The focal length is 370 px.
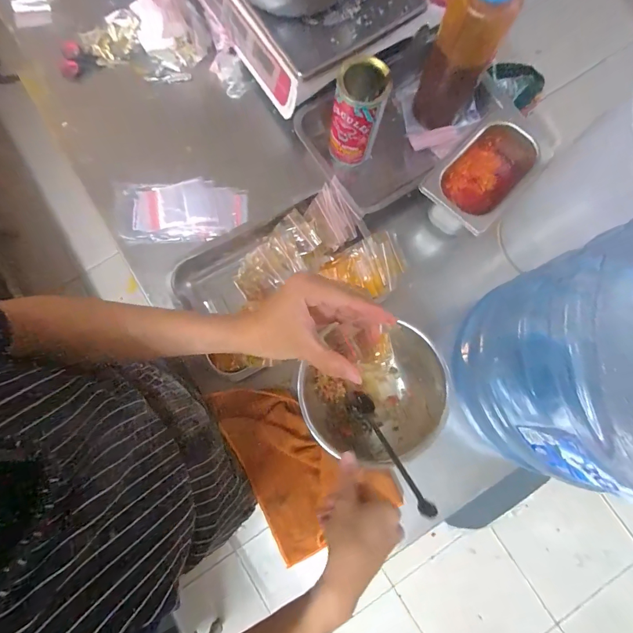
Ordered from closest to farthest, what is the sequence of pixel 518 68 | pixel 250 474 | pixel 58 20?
pixel 250 474, pixel 58 20, pixel 518 68

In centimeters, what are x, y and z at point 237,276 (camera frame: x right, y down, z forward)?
(-12.5, -6.3, 57.9)

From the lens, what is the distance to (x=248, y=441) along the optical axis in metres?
0.523

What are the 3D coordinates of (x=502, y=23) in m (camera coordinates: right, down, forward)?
(0.227, -0.358, 0.448)

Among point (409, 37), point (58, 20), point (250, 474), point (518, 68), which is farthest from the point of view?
point (518, 68)

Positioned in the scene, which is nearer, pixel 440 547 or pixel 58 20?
pixel 58 20

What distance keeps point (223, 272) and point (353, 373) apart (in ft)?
1.187

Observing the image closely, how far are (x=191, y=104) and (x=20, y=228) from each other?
0.960 metres

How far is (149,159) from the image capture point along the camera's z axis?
0.714m

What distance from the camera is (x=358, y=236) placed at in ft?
1.771

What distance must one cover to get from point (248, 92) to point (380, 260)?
0.390m

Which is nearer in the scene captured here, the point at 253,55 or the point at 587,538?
the point at 253,55

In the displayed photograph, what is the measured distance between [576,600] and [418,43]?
1.609 m

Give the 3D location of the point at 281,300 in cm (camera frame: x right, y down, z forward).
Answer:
(-3.0, -1.3, 30.8)

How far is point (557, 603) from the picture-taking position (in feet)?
4.027

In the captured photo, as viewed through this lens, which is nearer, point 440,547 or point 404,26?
point 404,26

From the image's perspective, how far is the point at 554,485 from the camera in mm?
1362

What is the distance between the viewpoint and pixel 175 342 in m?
0.336

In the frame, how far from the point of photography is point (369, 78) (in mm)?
490

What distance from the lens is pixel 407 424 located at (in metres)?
0.507

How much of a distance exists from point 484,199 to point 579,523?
128.9 centimetres

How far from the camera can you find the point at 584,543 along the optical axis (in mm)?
1211

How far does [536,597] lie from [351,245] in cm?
147.1
